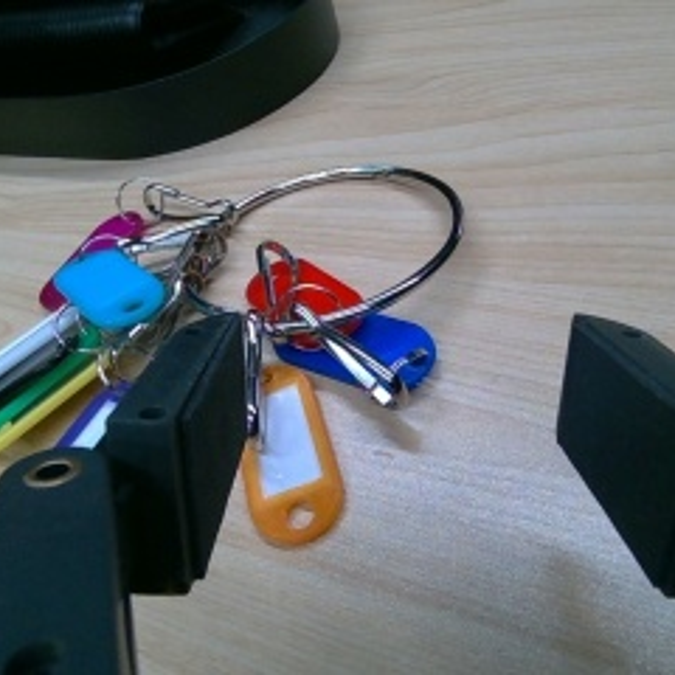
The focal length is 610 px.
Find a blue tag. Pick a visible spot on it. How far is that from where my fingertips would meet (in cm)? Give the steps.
Where the fingertips would meet: at (401, 372), depth ≈ 11.2 cm
Blue tag: at (116, 293), depth ≈ 17.0 cm
Forward = object depth − fingertip depth = 17.0 − 11.2 = 5.8 cm
Right of the fingertips ≈ -7.5 cm
Down from the fingertips ≈ -1.9 cm
Straight-line distance = √(forward² + right² + down²) = √(5.8² + (-7.5)² + (-1.9)²) = 9.7 cm
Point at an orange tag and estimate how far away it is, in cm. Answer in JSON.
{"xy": [291, 471], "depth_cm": 14.0}
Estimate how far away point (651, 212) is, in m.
0.17
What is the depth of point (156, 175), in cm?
24.6
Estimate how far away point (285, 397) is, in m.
0.15
